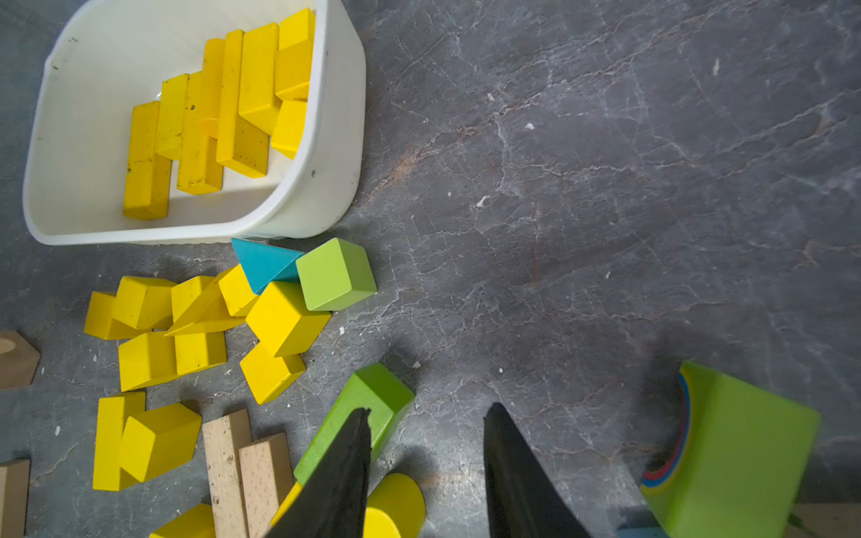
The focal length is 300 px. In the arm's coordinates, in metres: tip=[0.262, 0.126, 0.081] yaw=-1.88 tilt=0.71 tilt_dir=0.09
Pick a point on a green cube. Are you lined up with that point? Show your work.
Green cube: pixel (336, 277)
Where the gripper would land if lowered vertically: (467, 386)
Offset right in the picture ≈ -0.064 m
Offset up in the picture ≈ 0.053 m
Picture right, in the arm's axes = (cos(yaw), sin(yaw)) = (cos(-1.88), sin(-1.88)) = (-0.304, -0.953)
Picture up, in the arm's axes = (-sin(yaw), cos(yaw)) = (0.953, -0.304)
Move = offset right · picture right + offset up · picture up = -0.064 · (-0.304, -0.953) + 0.053 · (0.953, -0.304) = (0.070, 0.045) m
Target = tip + move = (0.262, 0.126) + (0.070, 0.045) = (0.332, 0.171) m
Length of the move = √(0.070² + 0.045²) = 0.083 m
Lined up (within 0.02 m)? 0.083 ≥ 0.02, so no
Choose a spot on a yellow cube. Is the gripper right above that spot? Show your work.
Yellow cube: pixel (285, 326)
Where the gripper would land if lowered vertically: (467, 386)
Offset right in the picture ≈ -0.097 m
Offset up in the picture ≈ 0.029 m
Picture right, in the arm's axes = (cos(yaw), sin(yaw)) = (cos(-1.88), sin(-1.88)) = (-0.304, -0.953)
Picture up, in the arm's axes = (-sin(yaw), cos(yaw)) = (0.953, -0.304)
Move = offset right · picture right + offset up · picture up = -0.097 · (-0.304, -0.953) + 0.029 · (0.953, -0.304) = (0.057, 0.084) m
Target = tip + move = (0.262, 0.126) + (0.057, 0.084) = (0.319, 0.210) m
Length of the move = √(0.057² + 0.084²) = 0.102 m
Lined up (within 0.02 m)? 0.102 ≥ 0.02, so no
